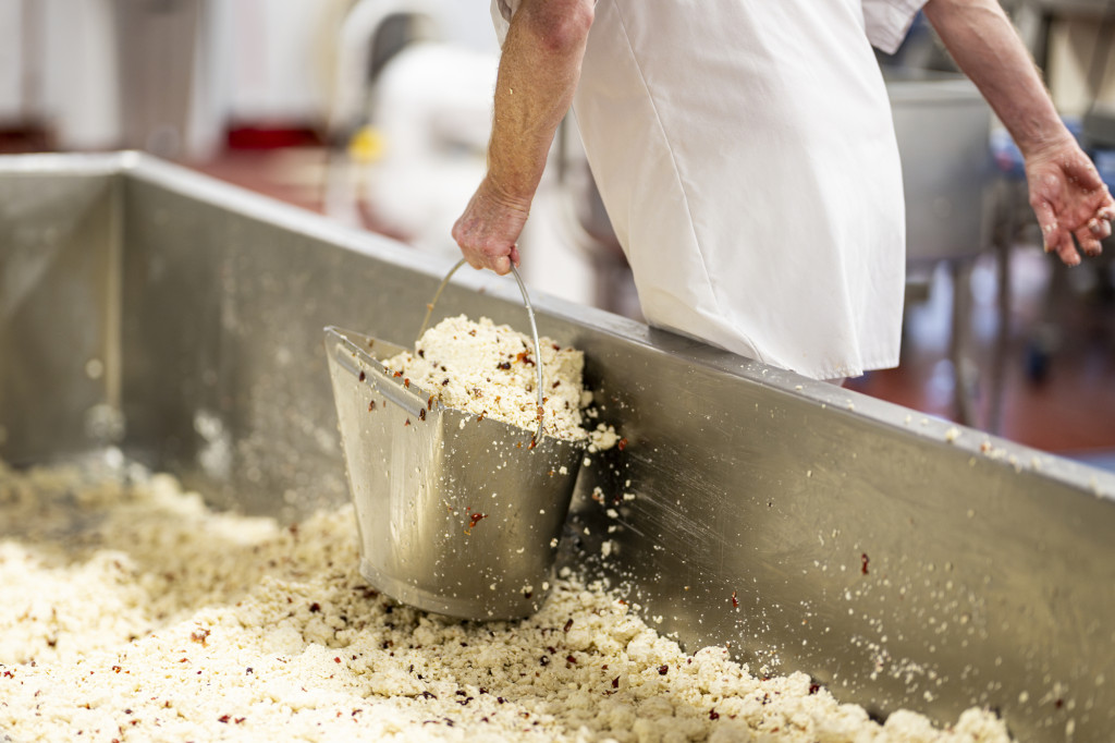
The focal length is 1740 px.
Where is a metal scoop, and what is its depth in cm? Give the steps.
Pixel: (446, 485)
Edge pixels: (335, 328), (533, 609)
Span in pixels = √((533 - 335)² + (609 - 328)²) = 344 px
Real span ≈ 37.3 cm
Distance = focal length × real span / span in pixels = 1740 × 37.3 / 344 = 188.7 cm
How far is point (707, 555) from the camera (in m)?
1.892
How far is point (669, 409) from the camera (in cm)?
191.3
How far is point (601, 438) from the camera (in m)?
1.967
